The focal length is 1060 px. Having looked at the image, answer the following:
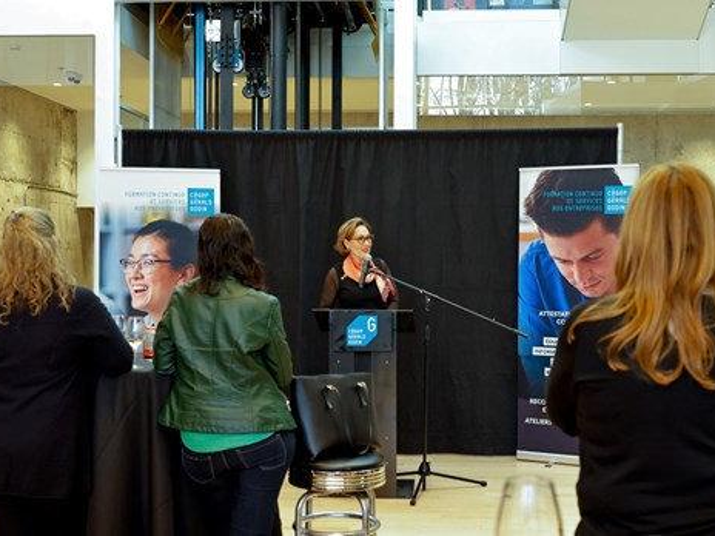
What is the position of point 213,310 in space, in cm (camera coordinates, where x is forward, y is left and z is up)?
(338, 46, -14)

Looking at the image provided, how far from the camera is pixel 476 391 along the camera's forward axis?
744cm

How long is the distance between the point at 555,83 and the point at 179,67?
3381mm

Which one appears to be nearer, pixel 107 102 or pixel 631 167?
pixel 631 167

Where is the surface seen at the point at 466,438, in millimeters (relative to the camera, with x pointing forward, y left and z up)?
(7485, -768, -1205)

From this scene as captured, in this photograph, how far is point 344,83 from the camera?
9399 mm

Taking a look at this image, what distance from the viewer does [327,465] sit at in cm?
373

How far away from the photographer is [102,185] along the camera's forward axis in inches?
293

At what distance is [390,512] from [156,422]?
265cm

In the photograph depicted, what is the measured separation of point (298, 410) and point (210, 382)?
0.44m

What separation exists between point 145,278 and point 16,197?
5.79 metres

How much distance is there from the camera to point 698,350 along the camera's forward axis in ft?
6.27

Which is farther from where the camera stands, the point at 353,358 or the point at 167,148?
the point at 167,148

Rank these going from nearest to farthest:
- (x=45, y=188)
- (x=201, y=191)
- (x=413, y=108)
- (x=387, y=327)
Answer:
(x=387, y=327) < (x=201, y=191) < (x=413, y=108) < (x=45, y=188)

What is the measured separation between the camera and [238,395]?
132 inches

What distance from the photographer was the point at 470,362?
744 cm

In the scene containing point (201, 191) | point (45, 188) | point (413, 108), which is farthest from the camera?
point (45, 188)

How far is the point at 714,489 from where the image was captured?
6.37 feet

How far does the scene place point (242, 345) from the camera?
11.0 ft

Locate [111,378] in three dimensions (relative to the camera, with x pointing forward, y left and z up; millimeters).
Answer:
(3568, 828, -371)

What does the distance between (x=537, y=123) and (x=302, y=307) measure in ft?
11.4

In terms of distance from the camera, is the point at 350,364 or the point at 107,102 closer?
the point at 350,364

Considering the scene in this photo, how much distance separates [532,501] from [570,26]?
853 cm
